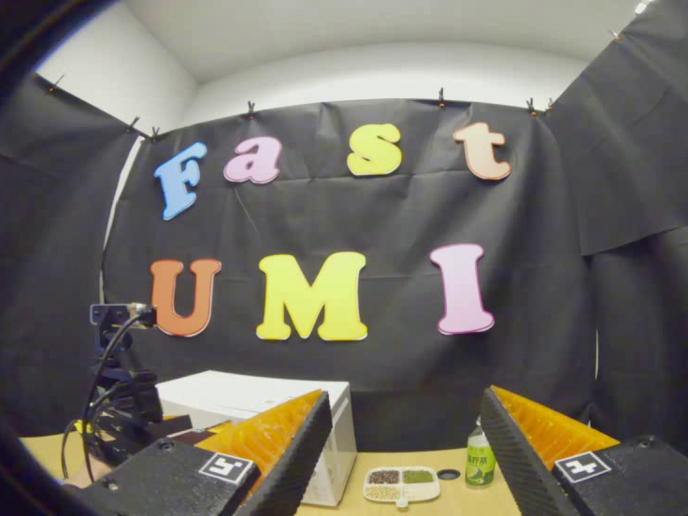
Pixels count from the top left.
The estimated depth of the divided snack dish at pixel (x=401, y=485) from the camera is 44.6 cm.
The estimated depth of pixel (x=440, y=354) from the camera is 78.5 cm.
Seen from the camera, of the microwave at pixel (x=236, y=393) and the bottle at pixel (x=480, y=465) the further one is the microwave.
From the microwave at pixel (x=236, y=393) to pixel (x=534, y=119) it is 145.5 cm.
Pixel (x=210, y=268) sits 97.0 cm from the camera.
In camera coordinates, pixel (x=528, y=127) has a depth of 90.7 cm.
